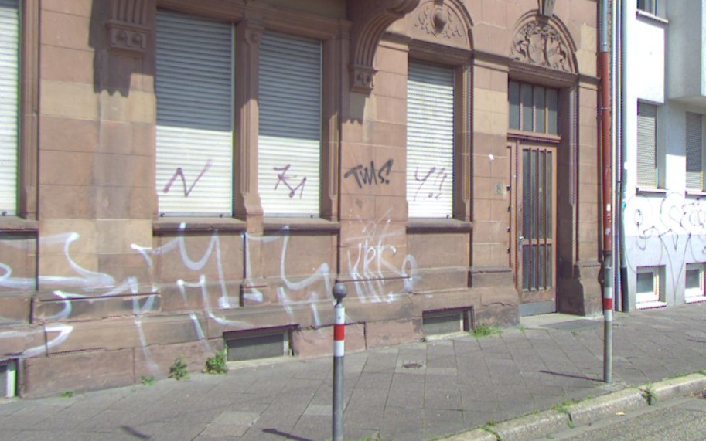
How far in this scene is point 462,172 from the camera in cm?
983

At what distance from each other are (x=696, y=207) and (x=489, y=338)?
254 inches

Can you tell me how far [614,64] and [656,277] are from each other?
11.9ft

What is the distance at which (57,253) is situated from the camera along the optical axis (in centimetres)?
645

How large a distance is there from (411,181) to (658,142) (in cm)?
570

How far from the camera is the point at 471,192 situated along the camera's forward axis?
9800 millimetres

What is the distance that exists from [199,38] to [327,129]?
1708mm

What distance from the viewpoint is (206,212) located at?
7618mm

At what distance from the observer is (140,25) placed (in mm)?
6786

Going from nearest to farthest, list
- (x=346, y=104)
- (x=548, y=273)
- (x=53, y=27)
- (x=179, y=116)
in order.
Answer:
(x=53, y=27) < (x=179, y=116) < (x=346, y=104) < (x=548, y=273)

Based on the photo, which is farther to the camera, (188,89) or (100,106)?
(188,89)

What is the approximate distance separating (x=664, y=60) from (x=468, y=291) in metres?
6.08

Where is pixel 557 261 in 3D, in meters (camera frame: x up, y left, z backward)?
(-0.59, -3.06, -11.41)

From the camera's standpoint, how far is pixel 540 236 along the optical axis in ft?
36.6

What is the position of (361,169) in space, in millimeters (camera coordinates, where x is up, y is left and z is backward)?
(547, -101, -8581)

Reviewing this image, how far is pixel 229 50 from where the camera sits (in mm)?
7784

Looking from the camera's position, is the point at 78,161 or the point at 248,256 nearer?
the point at 78,161

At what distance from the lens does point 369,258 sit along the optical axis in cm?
863

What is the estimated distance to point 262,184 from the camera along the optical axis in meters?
8.04

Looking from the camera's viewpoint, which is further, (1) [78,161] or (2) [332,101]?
(2) [332,101]

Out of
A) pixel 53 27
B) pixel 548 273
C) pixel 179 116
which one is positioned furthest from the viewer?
pixel 548 273

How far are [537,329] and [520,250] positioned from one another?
2.98 meters

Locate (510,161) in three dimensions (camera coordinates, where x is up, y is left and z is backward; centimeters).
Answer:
(82, -223, -1078)
